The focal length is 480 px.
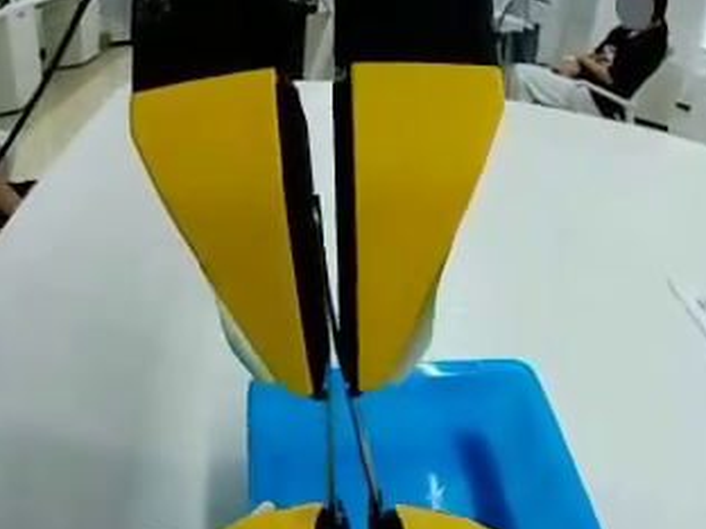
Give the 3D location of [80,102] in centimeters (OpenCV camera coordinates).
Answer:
(-177.8, -107.9, 264.3)

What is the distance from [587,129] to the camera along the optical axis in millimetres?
656

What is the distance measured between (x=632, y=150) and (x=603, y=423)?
21.54 inches

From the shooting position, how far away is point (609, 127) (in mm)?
693

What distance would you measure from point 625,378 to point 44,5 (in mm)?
4308

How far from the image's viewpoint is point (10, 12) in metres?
2.170

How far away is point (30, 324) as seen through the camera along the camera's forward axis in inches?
9.84

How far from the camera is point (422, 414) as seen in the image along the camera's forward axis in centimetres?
20.5

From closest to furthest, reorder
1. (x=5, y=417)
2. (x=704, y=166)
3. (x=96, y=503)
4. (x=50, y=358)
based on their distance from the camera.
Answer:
(x=96, y=503) < (x=5, y=417) < (x=50, y=358) < (x=704, y=166)

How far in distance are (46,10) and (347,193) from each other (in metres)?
4.334

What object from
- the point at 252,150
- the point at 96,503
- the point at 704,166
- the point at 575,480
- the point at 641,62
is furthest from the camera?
the point at 641,62

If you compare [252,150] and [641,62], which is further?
[641,62]

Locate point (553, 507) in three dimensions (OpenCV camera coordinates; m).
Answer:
(0.078, 0.093, 0.156)

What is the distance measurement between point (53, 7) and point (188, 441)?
423.1 centimetres

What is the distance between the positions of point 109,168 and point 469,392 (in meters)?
0.385

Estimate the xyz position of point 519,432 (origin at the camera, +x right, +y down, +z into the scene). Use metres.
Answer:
(0.072, 0.072, 0.189)

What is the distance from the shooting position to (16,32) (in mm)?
2317

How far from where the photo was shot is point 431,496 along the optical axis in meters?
0.194

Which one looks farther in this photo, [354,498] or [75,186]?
[75,186]

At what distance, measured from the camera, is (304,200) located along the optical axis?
6.5 centimetres

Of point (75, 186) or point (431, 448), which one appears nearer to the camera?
point (431, 448)

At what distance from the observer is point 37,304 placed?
10.40 inches

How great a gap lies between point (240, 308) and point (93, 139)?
513 millimetres
